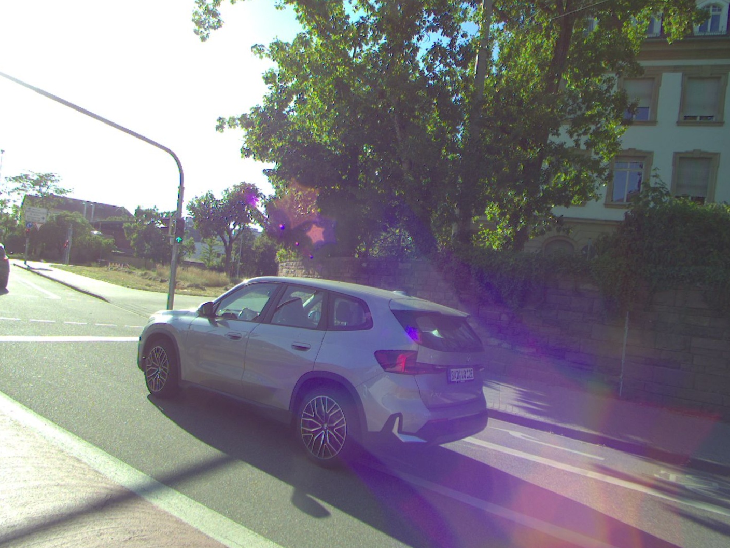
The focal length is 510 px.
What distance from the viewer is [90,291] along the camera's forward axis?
76.1 ft

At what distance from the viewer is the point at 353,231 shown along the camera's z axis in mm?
18062

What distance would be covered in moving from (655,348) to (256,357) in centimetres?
775

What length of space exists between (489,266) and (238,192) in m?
47.7

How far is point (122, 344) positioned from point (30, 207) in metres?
45.2

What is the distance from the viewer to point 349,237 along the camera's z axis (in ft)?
58.9

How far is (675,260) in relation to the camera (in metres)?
9.44

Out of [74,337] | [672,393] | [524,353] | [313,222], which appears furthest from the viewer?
[313,222]

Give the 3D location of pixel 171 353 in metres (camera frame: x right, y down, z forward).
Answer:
(-2.26, 0.89, 5.86)

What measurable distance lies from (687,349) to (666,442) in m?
2.75

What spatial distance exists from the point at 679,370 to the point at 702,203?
3170 millimetres

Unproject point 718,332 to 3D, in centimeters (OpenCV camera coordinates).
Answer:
(597, 97, 895)

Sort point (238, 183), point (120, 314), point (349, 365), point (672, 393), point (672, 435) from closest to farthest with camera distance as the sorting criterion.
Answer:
point (349, 365), point (672, 435), point (672, 393), point (120, 314), point (238, 183)

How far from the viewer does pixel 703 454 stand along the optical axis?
21.9ft

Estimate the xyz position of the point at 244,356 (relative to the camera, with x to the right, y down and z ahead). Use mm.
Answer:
(-1237, 813, 5148)

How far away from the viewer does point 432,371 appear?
13.7 ft

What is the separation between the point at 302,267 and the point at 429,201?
7.14 meters

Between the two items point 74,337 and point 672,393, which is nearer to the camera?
point 672,393

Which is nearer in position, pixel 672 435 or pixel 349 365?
pixel 349 365

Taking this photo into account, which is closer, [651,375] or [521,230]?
[651,375]

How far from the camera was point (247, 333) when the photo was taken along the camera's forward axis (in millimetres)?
5163

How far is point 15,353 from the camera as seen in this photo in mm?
7515

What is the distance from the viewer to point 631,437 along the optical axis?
7.13m
